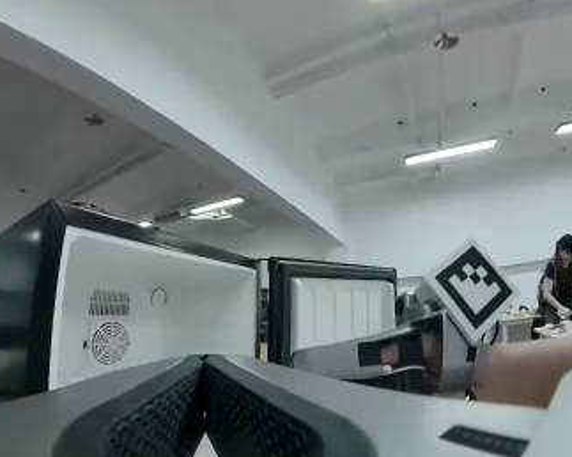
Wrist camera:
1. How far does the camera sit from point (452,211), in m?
~4.338 meters.
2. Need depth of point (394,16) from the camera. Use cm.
~223.8 centimeters.
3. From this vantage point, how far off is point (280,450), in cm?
~6.6 centimeters.
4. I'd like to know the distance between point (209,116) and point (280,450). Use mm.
~1987 millimeters.
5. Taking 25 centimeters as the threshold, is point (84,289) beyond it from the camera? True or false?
True.
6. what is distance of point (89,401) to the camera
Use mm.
~55 millimeters.
